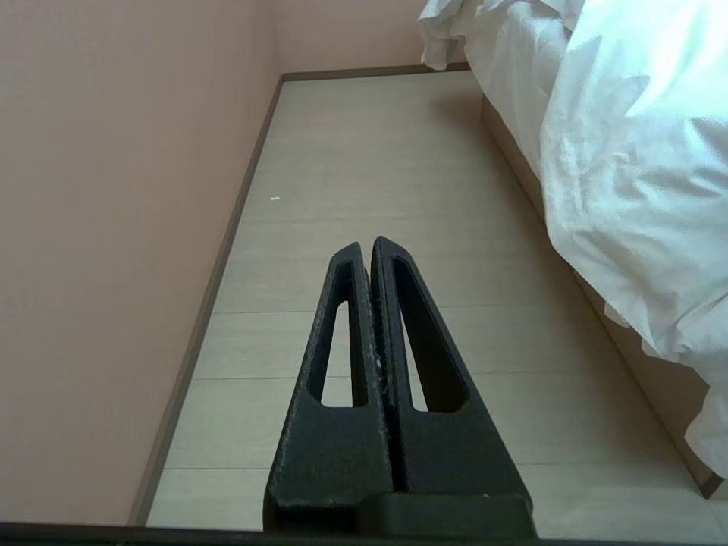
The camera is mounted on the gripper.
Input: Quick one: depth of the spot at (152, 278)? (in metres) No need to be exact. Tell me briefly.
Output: Around 0.83 metres.
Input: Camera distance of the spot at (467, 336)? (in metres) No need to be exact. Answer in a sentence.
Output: It's about 1.06 metres away.
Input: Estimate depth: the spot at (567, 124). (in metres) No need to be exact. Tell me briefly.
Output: 0.61 metres or so.
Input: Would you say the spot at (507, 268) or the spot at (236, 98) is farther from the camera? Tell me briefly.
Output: Probably the spot at (236, 98).
